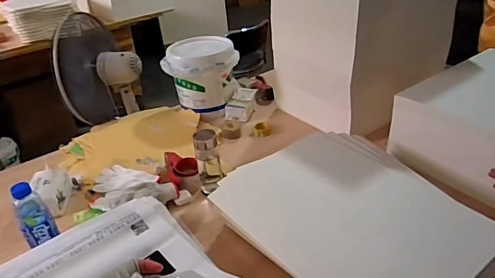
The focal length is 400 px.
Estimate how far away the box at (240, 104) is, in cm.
149.1
